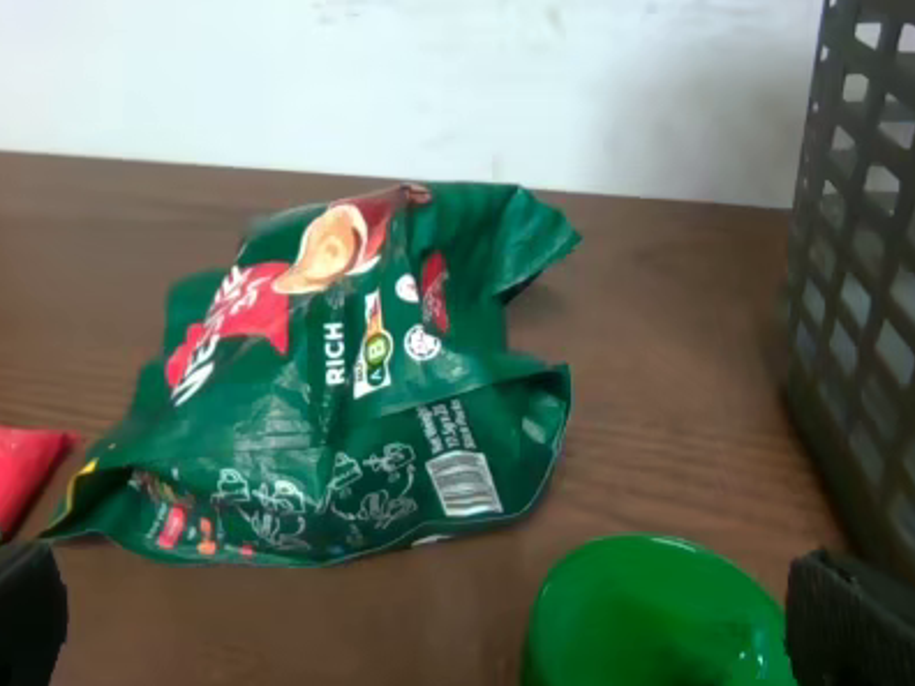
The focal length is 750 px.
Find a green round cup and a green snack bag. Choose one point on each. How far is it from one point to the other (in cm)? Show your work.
Green round cup: pixel (657, 657), depth ≈ 18.0 cm
Green snack bag: pixel (338, 433), depth ≈ 27.2 cm
Offset across the image ≈ 9.6 cm
Depth offset = 27.2 - 18.0 = 9.2 cm
Straight-line distance = sqrt(offset across the image^2 + depth offset^2) = sqrt(9.6^2 + 9.2^2) = 13.3 cm
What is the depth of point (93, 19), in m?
0.609
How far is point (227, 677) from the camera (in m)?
0.261
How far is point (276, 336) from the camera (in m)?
0.294
